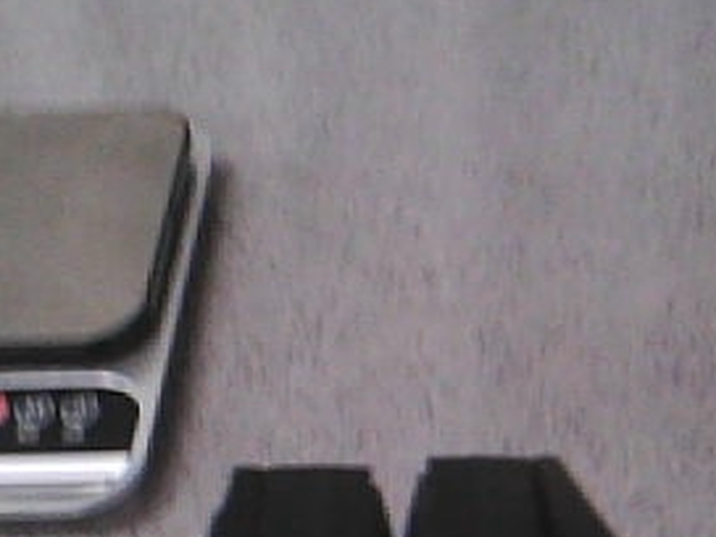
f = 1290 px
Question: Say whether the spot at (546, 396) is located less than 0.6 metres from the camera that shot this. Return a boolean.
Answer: true

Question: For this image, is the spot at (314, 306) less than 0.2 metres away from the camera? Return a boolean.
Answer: false

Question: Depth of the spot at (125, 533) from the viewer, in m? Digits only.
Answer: 0.404

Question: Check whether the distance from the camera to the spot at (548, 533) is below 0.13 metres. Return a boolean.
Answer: true

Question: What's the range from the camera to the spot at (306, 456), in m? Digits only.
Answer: 0.423

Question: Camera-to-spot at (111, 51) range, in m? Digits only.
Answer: 0.638

